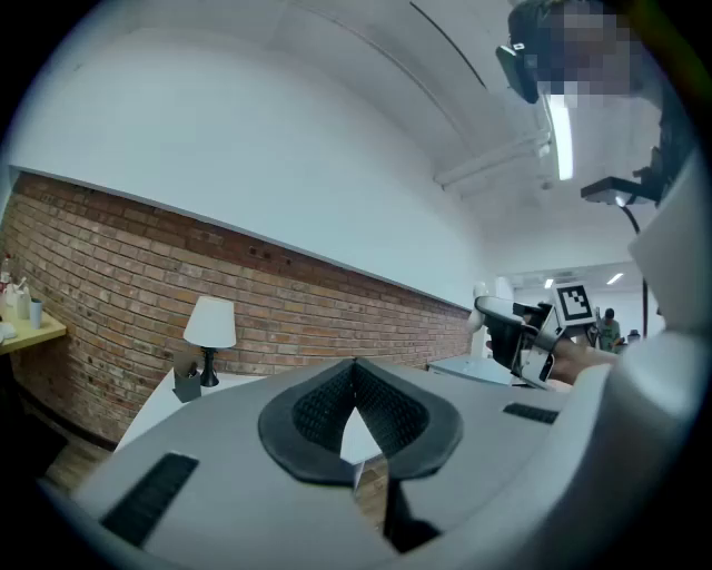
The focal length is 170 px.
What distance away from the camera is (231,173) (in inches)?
22.00

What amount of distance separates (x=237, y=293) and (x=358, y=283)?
714 millimetres

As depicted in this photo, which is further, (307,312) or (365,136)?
(365,136)

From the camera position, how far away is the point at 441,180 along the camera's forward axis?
1662 millimetres

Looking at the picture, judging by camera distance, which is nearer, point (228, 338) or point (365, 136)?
point (228, 338)

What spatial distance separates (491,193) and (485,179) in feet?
1.027

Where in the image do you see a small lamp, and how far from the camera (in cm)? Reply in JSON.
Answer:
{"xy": [209, 328], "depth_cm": 47.3}

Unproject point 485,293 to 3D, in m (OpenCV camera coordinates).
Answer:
(0.214, 0.017, 0.235)

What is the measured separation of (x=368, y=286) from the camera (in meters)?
1.163

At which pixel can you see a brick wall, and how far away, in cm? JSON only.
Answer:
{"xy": [312, 312], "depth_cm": 91.6}

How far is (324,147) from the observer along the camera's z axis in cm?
83.4

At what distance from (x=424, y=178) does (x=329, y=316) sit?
5.349ft

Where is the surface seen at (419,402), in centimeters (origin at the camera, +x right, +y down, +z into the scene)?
(2.7, 5.1, 6.0)

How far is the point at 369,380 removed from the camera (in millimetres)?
89

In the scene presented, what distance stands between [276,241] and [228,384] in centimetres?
67.2

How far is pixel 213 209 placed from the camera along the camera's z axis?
0.527m

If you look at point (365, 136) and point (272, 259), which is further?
point (365, 136)

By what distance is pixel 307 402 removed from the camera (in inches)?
2.62

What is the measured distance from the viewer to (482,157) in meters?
1.147
